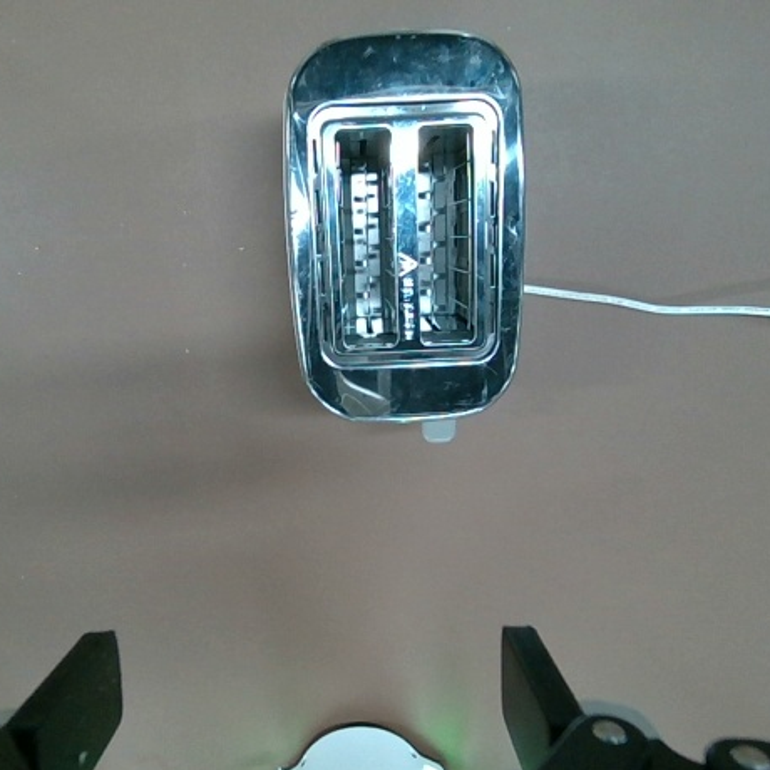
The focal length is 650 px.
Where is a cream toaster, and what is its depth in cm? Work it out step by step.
Pixel: (404, 253)
Endpoints: (404, 34), (404, 420)
Span in pixels = 420 - 34 = 386 px
Actual span ≈ 24.3 cm
Depth = focal length · actual span / span in pixels = 650 · 24.3 / 386 = 40.9 cm
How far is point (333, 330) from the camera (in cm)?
43.4
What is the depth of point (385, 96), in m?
0.395
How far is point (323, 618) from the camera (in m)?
0.692
